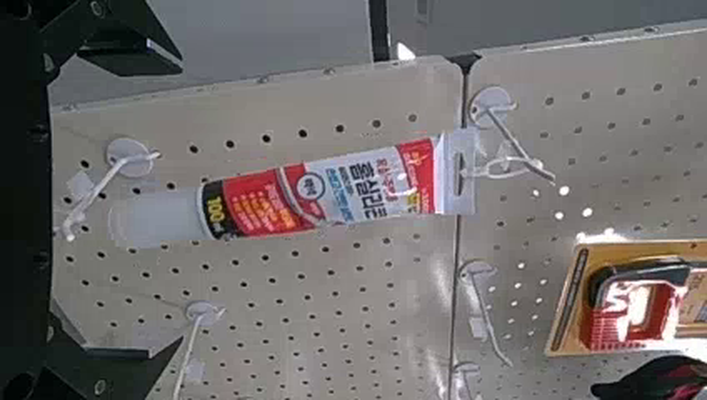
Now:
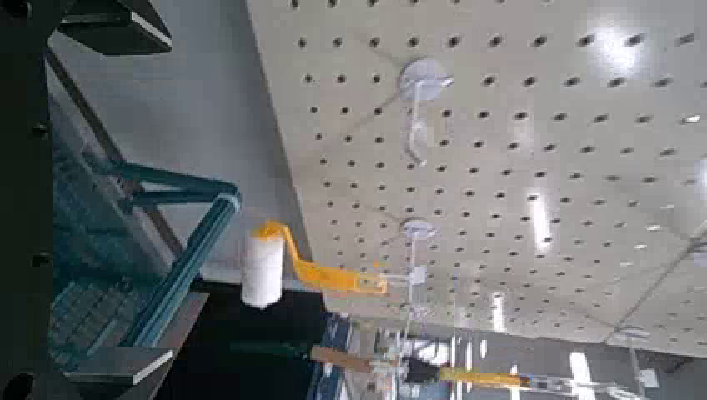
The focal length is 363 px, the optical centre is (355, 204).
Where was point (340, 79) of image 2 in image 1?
[141, 319]
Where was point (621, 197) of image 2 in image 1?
[384, 352]
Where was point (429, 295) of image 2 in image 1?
out of view
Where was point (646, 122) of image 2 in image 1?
[368, 309]
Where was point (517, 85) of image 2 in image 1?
[273, 304]
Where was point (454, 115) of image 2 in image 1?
[238, 328]
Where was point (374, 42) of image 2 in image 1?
[158, 295]
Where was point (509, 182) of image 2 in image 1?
[302, 359]
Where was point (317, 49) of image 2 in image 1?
[114, 306]
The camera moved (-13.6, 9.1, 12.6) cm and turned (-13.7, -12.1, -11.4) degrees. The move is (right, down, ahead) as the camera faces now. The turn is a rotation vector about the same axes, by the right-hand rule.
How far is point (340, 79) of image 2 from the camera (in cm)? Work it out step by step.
In image 1: (141, 319)
Lens distortion: small
Without the rotation = (141, 319) rotated by (13.7, 12.1, 11.4) degrees = (231, 191)
Parallax in y = 191 − 79 = 112 px
Pixels from centre = 191 − 204 = -13 px
Depth = (focal length × move down − pixels from centre × move ahead) ÷ parallax = (363 × 9.1 − (-13) × 12.6) ÷ 112 = (3303.3 − (-163.8)) ÷ 112 = 3467.1 ÷ 112 = 31.0 cm
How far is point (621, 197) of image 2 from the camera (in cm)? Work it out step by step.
In image 1: (384, 352)
Lens distortion: small
Without the rotation = (384, 352) rotated by (13.7, 12.1, 11.4) degrees = (438, 271)
Parallax in x = 438 − 621 = -183 px
Pixels from centre = 438 − 355 = 83 px
Depth = (focal length × move right − pixels from centre × move ahead) ÷ parallax = (363 × (-13.6) − 83 × 12.6) ÷ (-183) = (-4936.8 − 1045.8) ÷ (-183) = -5982.6 ÷ (-183) = 32.7 cm
